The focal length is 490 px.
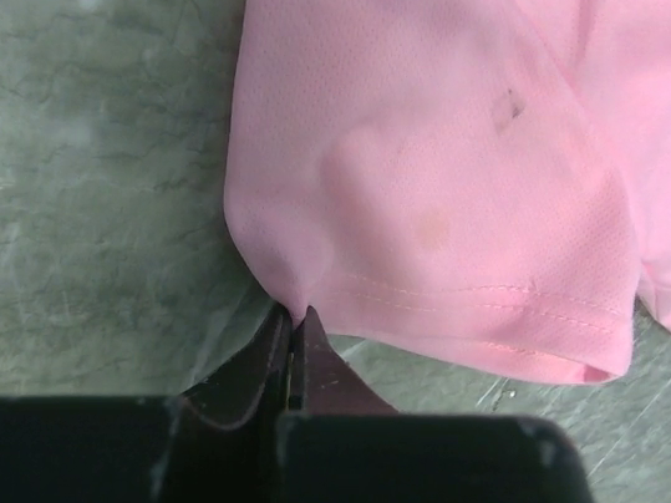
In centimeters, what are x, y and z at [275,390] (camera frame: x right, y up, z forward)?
(-1.1, -2.5, 8.5)

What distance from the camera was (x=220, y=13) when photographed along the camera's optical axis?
0.112 meters

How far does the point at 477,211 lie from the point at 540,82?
43 mm

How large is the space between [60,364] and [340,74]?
108mm

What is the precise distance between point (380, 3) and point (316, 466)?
11.8 centimetres

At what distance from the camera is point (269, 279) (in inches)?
5.61

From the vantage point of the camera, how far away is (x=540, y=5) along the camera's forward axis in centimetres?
14.4

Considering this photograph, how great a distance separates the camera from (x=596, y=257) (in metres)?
0.172

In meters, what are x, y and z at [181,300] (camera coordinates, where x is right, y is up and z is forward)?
(-0.044, -0.014, 0.137)

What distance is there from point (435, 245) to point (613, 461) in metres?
0.273

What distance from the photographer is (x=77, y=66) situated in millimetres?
103

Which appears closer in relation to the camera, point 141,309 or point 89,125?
point 89,125

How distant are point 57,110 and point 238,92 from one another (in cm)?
4.1

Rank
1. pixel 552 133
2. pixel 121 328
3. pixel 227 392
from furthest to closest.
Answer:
pixel 552 133, pixel 121 328, pixel 227 392

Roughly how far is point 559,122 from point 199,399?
0.142 m

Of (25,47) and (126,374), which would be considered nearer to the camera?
(25,47)

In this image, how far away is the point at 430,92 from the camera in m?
0.137

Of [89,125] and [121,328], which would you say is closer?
[89,125]

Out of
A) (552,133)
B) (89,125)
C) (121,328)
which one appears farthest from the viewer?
(552,133)

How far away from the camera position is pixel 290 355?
0.107 meters

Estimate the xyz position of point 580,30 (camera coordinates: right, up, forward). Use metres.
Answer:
(0.076, 0.068, 0.153)

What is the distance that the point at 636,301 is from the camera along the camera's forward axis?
0.826 ft

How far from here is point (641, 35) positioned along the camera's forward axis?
6.40 inches
